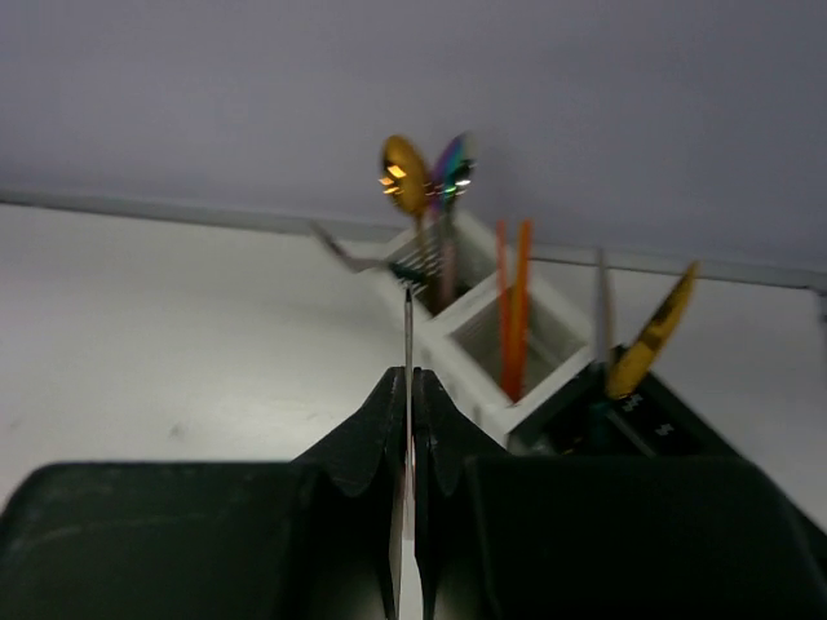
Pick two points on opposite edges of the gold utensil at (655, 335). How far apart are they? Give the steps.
Real span ≈ 9.8 cm
Endpoints: (608, 397), (694, 286)
Span in the image = √((694 - 608)² + (397 - 286)²) = 140 px
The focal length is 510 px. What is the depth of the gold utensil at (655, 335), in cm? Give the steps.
Depth = focal length · real span / span in the image = 510 · 9.8 / 140 = 35.7 cm
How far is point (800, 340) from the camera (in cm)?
48.7
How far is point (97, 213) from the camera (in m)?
0.69
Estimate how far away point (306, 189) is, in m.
0.60
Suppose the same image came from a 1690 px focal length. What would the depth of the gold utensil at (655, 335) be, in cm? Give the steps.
Depth = focal length · real span / span in the image = 1690 · 9.8 / 140 = 118.3 cm
